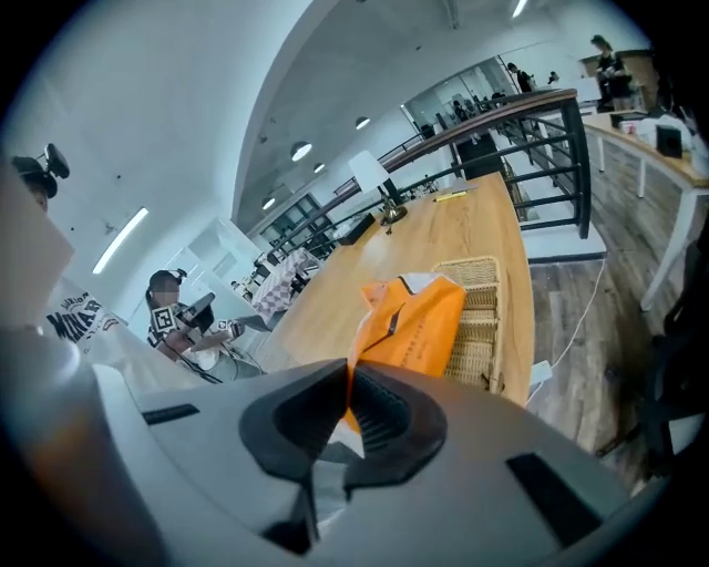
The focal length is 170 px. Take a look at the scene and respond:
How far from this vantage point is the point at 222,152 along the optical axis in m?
1.559

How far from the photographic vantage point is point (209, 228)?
116.77 inches

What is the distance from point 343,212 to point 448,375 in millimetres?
8354

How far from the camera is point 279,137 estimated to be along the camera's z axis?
3.620 metres

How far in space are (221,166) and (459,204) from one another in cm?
303.1

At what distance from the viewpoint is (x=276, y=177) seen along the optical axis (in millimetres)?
5307

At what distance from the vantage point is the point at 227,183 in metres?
2.089

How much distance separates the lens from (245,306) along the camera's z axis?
3.394 m

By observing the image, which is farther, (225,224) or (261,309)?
(225,224)

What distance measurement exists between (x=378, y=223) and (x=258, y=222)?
6.262 meters

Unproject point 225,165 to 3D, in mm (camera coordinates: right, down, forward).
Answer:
(-1797, -1614, 1753)

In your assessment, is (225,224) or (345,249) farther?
(225,224)

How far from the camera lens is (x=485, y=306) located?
0.230 m

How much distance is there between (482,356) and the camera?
20.9 centimetres

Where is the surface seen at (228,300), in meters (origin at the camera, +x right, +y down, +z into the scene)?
(-2.687, 0.458, 3.144)

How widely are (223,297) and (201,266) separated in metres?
0.807

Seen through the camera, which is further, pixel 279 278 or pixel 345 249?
pixel 279 278
